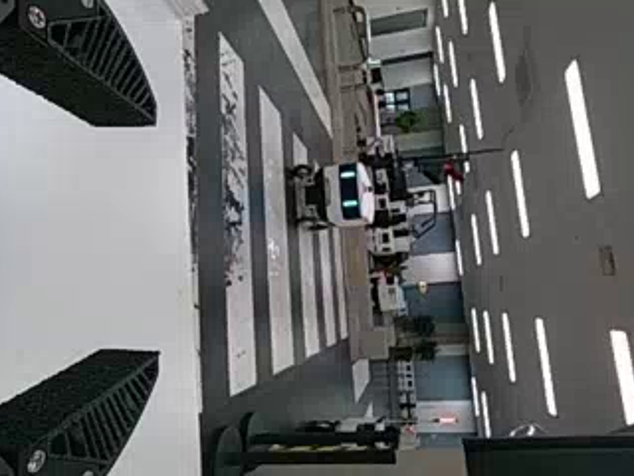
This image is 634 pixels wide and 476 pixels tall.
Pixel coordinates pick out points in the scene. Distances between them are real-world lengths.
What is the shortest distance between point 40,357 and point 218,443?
2.04 metres

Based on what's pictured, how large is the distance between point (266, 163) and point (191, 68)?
118.4 cm

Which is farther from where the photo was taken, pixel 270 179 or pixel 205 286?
pixel 270 179

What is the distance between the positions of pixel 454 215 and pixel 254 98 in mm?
12271

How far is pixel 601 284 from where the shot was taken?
3.83 m

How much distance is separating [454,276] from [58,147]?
15.44 metres

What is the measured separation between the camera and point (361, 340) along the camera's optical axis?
665.3cm

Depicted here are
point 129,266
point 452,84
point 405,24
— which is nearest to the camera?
point 129,266

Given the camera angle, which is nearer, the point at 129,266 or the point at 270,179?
the point at 129,266

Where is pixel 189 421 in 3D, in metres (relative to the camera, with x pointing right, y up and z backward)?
(-0.173, -0.248, -0.580)

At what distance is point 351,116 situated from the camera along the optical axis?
8.50m

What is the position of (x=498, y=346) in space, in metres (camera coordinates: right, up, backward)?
(3.862, -2.307, -9.169)

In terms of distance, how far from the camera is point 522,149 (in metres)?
5.92

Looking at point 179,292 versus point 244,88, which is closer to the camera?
point 179,292

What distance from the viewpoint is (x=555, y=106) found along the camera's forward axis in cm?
454.7

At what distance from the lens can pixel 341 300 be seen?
20.142 feet

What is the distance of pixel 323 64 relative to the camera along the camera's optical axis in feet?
22.14

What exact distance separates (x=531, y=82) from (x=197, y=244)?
4.80 meters

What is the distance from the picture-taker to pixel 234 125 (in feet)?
9.46

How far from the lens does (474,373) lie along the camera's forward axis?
13097mm

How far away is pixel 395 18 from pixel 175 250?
586.25 inches

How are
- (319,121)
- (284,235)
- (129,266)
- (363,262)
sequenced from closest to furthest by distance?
(129,266)
(284,235)
(319,121)
(363,262)

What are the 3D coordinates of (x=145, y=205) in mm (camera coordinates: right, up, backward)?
(-216, 41, -539)
